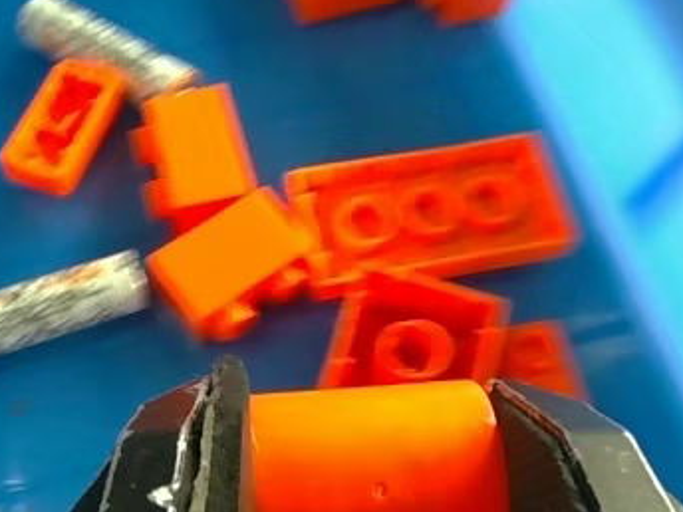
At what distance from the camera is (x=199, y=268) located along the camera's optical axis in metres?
0.165

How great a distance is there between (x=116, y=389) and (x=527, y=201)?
0.102 metres

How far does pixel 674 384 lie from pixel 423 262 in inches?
2.44

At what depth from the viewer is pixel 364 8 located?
22.0 centimetres

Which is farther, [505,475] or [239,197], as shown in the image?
[239,197]

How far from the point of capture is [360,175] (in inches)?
7.29

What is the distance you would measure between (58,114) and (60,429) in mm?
77

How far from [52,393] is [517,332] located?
10.1 cm

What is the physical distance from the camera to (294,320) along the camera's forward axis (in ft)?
0.580

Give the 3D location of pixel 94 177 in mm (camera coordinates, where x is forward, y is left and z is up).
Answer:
(188, 60, 19)

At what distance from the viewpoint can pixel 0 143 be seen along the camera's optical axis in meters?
0.190

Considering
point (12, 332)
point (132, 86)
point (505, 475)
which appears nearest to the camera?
point (505, 475)

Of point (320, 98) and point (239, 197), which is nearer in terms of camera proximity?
point (239, 197)

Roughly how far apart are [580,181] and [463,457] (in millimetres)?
125

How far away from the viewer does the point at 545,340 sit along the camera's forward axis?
0.562ft

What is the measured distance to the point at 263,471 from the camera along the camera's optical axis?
0.288 feet

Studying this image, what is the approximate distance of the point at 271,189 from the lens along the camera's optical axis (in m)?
0.192

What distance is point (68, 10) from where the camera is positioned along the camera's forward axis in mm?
196

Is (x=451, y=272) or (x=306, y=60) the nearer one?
(x=451, y=272)

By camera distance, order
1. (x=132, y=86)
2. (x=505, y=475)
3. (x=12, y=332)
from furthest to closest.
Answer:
(x=132, y=86) → (x=12, y=332) → (x=505, y=475)

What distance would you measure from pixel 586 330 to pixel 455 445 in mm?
100

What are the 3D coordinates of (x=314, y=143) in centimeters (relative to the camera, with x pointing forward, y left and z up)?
(20.0, 0.7, 2.8)

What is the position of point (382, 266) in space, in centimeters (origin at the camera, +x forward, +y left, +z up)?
(17.5, -0.9, -0.3)
